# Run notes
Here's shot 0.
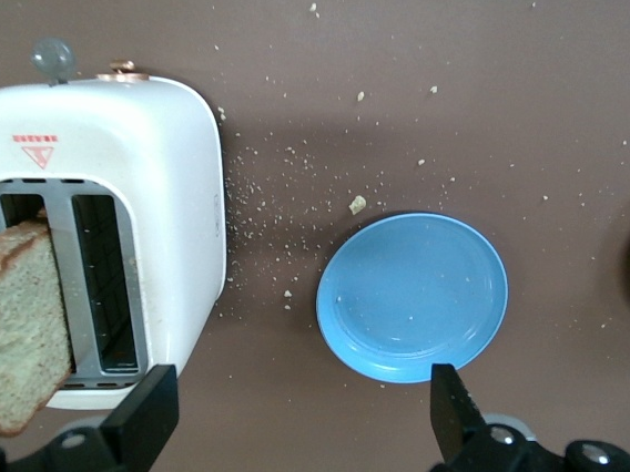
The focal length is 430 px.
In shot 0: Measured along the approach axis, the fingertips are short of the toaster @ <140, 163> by 9.4 cm.
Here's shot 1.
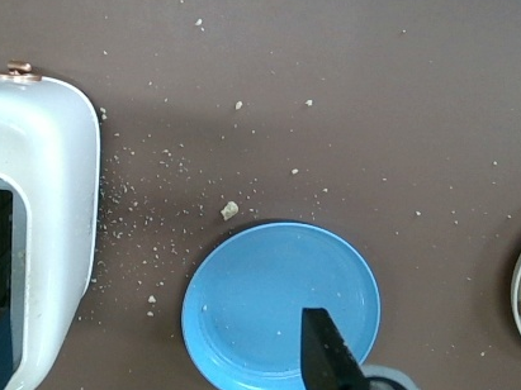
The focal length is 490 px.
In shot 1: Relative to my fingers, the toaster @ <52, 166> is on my left.
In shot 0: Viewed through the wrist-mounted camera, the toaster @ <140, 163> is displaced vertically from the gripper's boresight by 8.2 cm up.
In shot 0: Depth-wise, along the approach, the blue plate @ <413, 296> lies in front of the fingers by 29.4 cm.
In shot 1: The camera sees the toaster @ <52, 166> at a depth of 32.0 cm.
